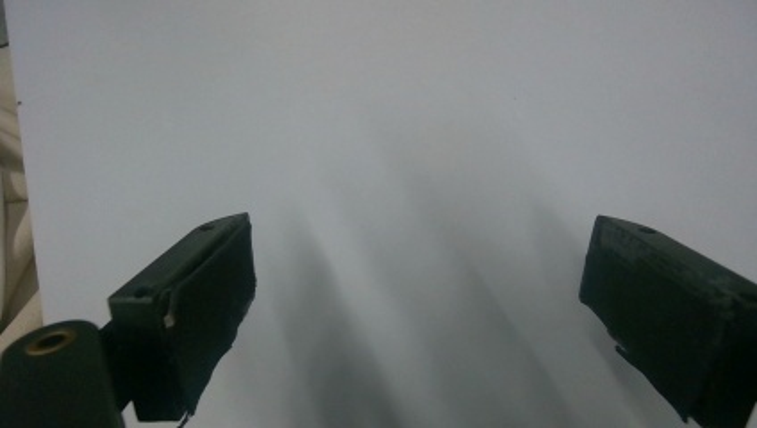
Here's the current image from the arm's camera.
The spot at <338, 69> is 0.0 inches above the work surface.
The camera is 4.9 inches above the work surface.
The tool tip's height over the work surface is 0.9 inches.
